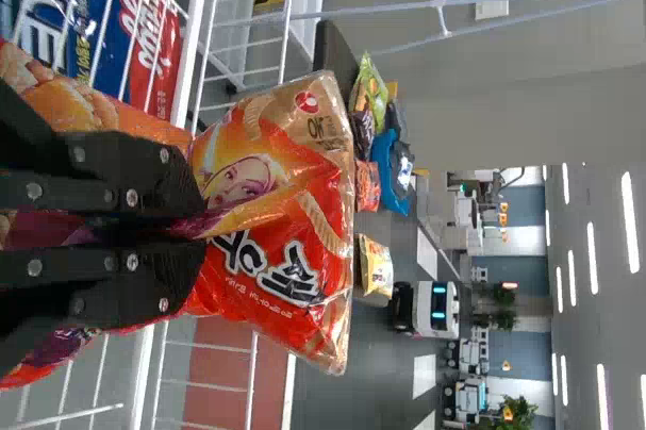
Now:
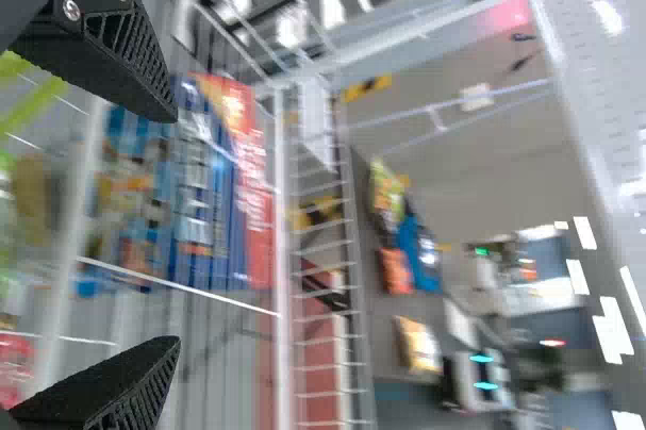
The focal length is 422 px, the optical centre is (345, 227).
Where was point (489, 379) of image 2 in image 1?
[443, 309]
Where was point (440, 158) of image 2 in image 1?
[437, 68]
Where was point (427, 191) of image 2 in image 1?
[415, 106]
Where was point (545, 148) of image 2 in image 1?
[555, 74]
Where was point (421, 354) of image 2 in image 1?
[378, 277]
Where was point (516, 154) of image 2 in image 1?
[522, 77]
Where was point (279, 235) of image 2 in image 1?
[182, 78]
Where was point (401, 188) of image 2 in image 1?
[386, 95]
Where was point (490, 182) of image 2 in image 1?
[486, 105]
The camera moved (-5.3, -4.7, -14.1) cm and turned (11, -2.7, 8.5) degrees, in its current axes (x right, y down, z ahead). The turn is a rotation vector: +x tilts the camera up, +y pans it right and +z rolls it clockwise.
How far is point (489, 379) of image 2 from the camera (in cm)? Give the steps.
Match in image 1: (443, 309)
Lens distortion: small
Corrected for the turn = (443, 309) rotated by (-11, 2.7, -8.5) degrees = (488, 380)
Parallax in x = 488 − 489 = -1 px, too small to triangulate
Depth by eye ≈ 429.2 cm
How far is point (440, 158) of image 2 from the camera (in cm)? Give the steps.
Match in image 1: (437, 68)
Lens distortion: small
Corrected for the turn = (437, 68) rotated by (-11, 2.7, -8.5) degrees = (435, 141)
Parallax in y = 141 − 158 = -17 px
Pixels from centre = 141 − 227 = -86 px
Depth = (focal length × move down − pixels from centre × move ahead) / parallax = (422 × (-4.7) − (-86) × (-14.1)) / (-17) = (-1983.4 − 1212.6) / (-17) = -3196 / (-17) = 188.0 cm
